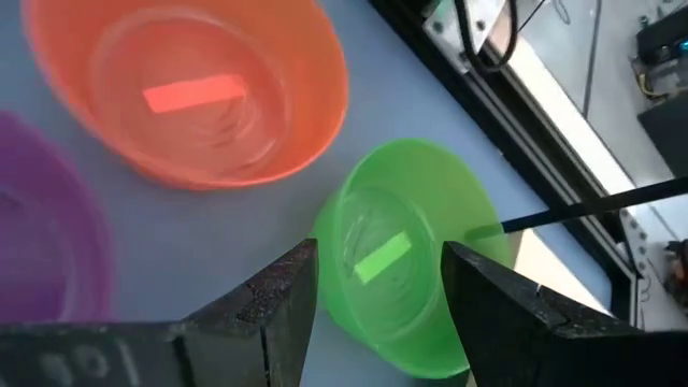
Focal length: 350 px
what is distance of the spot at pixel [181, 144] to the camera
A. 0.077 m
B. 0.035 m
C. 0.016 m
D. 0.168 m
D
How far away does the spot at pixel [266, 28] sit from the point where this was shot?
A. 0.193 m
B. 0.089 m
A
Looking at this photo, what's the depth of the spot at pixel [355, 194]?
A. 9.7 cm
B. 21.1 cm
B
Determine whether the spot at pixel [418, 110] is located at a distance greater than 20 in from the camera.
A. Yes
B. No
B
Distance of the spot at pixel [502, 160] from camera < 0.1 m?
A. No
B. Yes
A
